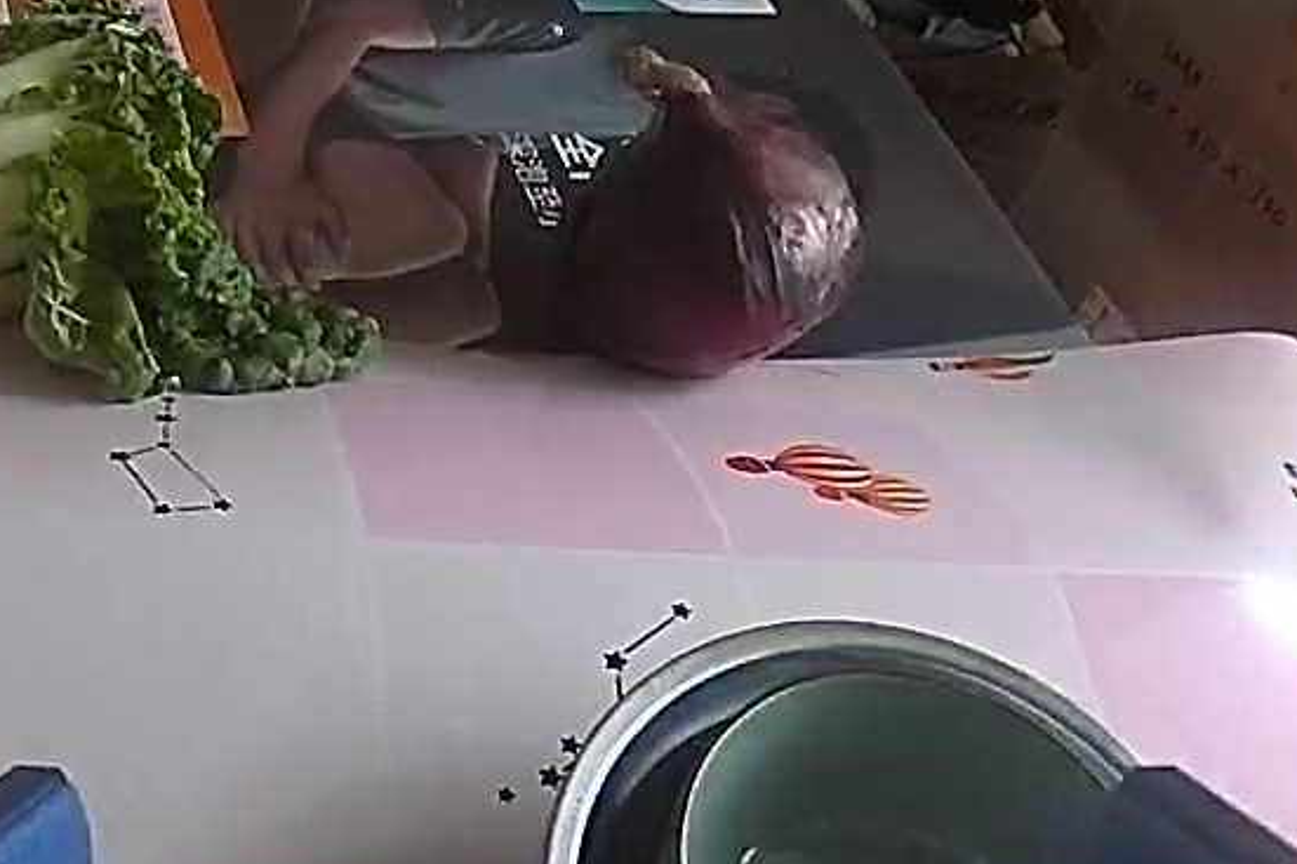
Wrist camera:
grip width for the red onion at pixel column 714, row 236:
9.3cm.
